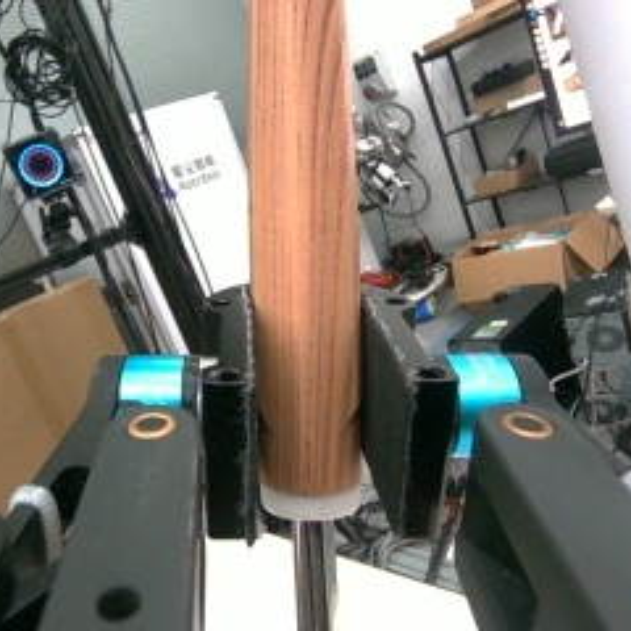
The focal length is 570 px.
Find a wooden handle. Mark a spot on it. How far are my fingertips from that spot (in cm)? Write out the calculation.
Where the fingertips would meet: pixel (290, 347), depth ≈ 11.2 cm
Wooden handle: pixel (301, 124), depth ≈ 9.3 cm
Forward = object depth - fingertip depth = 9.3 - 11.2 = -1.9 cm
Right of the fingertips ≈ 0.0 cm
Down from the fingertips ≈ -3.7 cm
Straight-line distance = √(forward² + right² + down²) = √((-1.9)² + 0.0² + (-3.7)²) = 4.2 cm
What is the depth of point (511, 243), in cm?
256.2
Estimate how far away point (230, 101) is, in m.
3.36
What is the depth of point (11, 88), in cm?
134.6
